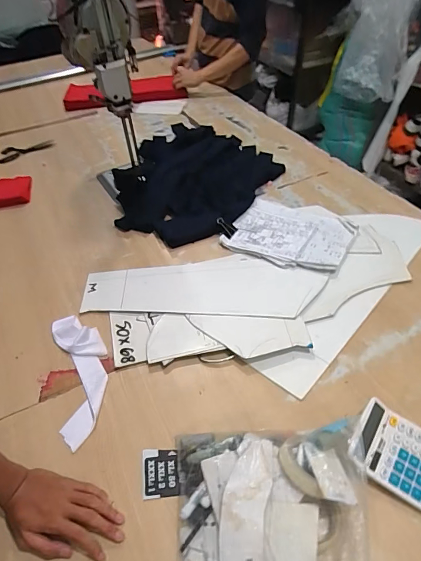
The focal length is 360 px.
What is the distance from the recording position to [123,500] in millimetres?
527

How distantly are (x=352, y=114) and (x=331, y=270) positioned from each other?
1.849m

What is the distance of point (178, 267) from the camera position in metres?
0.890

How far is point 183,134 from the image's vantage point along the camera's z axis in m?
1.353

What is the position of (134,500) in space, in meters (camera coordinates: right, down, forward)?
(-0.120, 0.345, 0.528)

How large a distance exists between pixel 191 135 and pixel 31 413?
3.414 feet

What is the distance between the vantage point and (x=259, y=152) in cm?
124.7

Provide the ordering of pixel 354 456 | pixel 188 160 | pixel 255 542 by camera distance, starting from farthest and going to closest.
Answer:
pixel 188 160 → pixel 354 456 → pixel 255 542

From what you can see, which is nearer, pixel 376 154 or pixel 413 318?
pixel 413 318

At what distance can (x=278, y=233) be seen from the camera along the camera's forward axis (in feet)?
3.093

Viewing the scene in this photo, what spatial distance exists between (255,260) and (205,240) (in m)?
0.158

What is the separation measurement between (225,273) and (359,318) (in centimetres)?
30.9

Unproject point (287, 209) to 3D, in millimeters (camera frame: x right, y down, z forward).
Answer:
(211, -192, 1040)

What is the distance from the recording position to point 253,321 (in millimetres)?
751

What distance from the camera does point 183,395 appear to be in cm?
65.2

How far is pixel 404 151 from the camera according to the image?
2076mm

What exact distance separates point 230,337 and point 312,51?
2389 millimetres

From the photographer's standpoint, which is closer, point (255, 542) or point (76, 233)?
point (255, 542)

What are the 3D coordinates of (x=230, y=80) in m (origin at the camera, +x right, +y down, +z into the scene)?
(0.080, -0.850, 1.642)

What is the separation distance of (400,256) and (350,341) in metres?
0.285

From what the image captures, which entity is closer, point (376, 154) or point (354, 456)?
point (354, 456)

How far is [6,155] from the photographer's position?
1.379 metres

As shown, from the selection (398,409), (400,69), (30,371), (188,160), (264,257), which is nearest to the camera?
(398,409)
